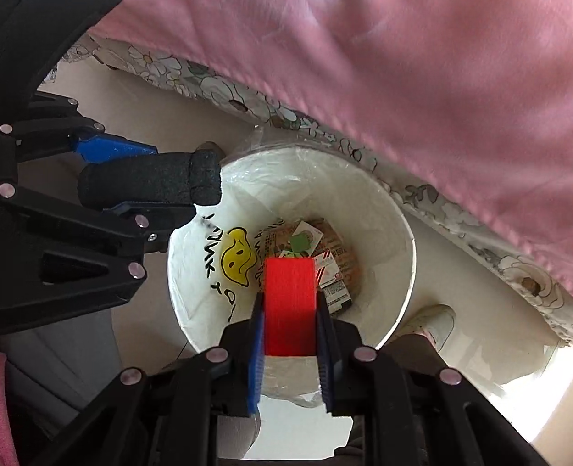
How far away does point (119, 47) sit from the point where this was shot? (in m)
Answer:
0.259
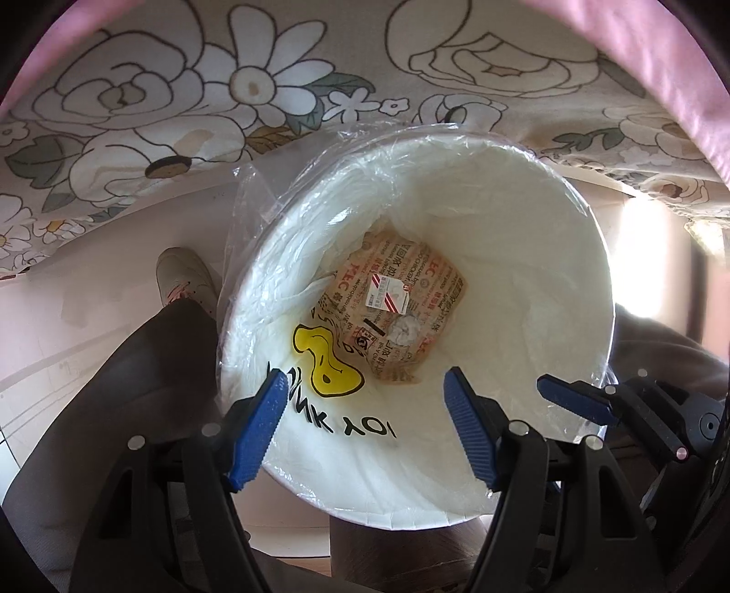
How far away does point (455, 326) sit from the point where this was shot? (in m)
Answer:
0.388
